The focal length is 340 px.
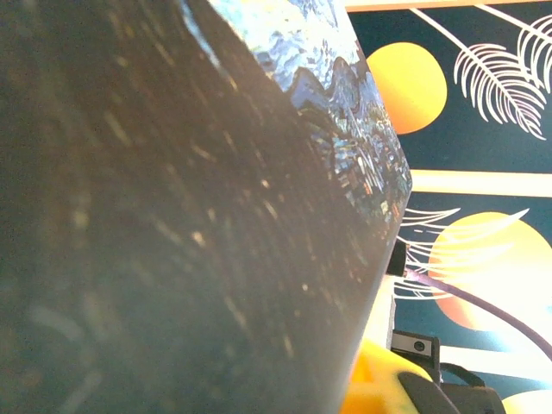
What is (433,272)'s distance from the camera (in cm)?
67.4

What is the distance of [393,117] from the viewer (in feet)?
2.202

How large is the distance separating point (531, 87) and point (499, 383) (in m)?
0.567

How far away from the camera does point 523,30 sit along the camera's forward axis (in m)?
0.615

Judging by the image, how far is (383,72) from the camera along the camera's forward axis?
0.668 m

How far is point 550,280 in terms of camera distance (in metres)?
0.633

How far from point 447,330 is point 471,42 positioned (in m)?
0.558

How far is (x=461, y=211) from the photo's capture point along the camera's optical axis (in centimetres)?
65.6

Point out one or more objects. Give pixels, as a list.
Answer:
- box (172, 216)

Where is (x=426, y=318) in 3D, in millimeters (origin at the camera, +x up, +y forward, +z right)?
(-221, 684, 307)

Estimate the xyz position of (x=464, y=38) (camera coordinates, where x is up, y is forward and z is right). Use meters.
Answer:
(0.321, 0.635, 0.358)

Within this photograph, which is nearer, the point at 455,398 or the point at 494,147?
the point at 455,398

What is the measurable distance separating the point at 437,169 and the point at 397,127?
0.114 metres

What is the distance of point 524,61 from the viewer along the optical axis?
61.8 centimetres

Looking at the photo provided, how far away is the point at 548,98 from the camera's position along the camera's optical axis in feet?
2.015

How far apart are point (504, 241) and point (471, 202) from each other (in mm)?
97

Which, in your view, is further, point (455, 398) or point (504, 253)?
point (504, 253)
